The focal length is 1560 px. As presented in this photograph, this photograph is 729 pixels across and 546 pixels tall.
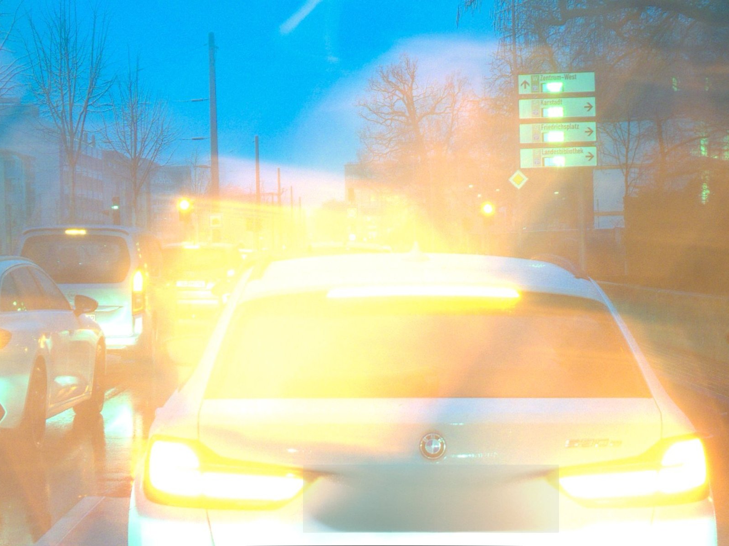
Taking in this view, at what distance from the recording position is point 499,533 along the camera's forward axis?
13.9ft

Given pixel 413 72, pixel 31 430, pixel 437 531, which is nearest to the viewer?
pixel 437 531

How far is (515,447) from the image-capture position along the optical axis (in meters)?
4.24

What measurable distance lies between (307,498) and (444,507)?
1.22 feet

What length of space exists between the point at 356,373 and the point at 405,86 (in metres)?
32.1

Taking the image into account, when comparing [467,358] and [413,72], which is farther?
[413,72]

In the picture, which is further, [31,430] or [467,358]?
[31,430]

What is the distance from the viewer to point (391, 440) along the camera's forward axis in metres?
4.25

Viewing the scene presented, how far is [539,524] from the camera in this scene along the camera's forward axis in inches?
168

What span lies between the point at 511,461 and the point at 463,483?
15 cm

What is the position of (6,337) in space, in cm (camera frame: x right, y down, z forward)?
(-245, 44, 1069)

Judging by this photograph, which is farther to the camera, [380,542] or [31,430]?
[31,430]

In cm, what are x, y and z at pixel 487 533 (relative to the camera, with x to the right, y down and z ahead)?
(33, 70, 424)

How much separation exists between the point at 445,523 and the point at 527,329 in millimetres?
570

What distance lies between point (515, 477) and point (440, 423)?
0.25m

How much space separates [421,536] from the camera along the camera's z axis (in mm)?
4213

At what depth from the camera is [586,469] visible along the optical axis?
4208mm

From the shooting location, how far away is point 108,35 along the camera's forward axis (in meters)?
34.1

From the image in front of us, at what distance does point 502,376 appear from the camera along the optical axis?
4253mm

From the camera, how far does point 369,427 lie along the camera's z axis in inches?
168

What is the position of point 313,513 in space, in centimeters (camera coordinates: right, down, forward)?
(-14, 65, 422)

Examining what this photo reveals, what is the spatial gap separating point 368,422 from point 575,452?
567 mm

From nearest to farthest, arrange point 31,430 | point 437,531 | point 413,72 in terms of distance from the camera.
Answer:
point 437,531, point 31,430, point 413,72
